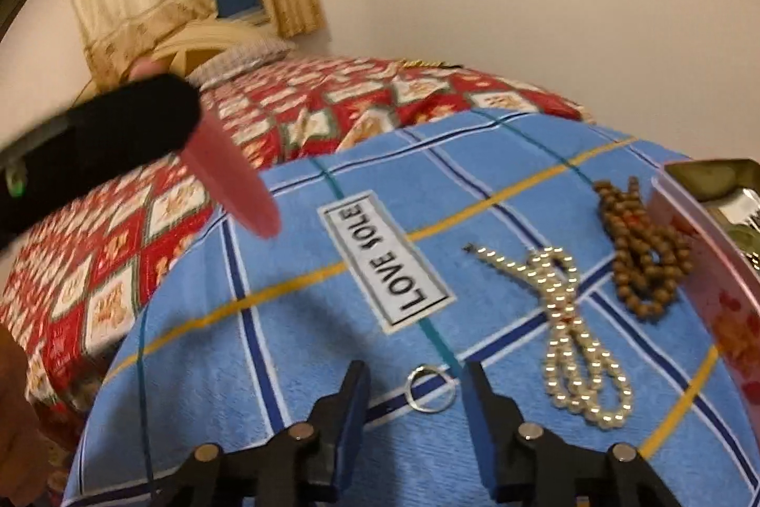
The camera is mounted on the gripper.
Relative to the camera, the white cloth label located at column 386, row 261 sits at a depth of 16.6 centimetres.
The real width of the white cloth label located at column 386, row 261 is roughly 3.6 centimetres.
